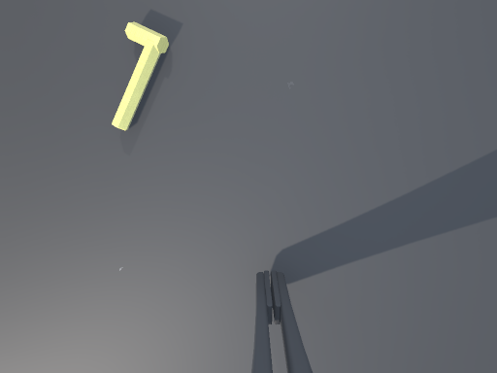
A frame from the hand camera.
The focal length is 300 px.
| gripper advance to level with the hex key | 4.5 cm |
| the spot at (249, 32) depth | 13.2 cm |
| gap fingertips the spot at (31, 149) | 15.3 cm |
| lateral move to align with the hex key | left 5.9 cm |
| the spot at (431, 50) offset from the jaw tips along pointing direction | 1.8 cm |
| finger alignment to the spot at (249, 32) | left 0.8 cm and up 10.0 cm |
